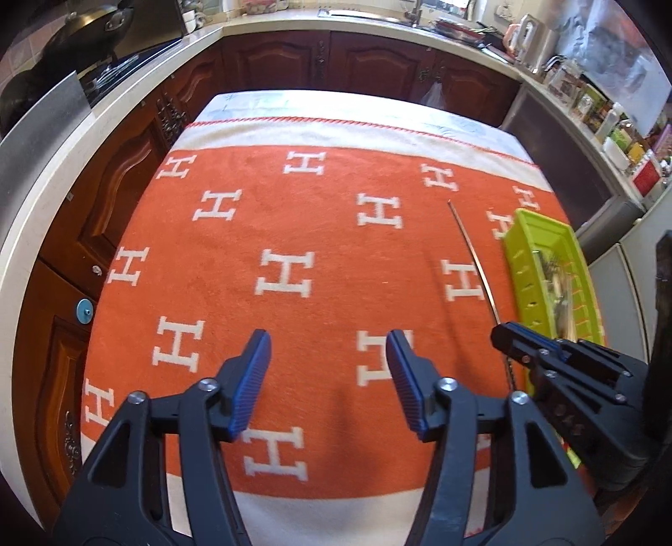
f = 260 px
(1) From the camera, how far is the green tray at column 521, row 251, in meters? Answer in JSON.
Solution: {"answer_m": 0.228}
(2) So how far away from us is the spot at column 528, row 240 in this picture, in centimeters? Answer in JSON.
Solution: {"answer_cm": 21.4}
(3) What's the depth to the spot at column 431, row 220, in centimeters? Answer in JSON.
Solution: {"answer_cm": 27.0}
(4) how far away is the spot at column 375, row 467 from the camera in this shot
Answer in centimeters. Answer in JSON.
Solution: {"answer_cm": 15.1}
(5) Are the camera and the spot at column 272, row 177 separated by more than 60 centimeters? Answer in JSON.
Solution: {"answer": false}
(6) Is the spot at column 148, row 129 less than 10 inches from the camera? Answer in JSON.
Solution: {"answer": false}
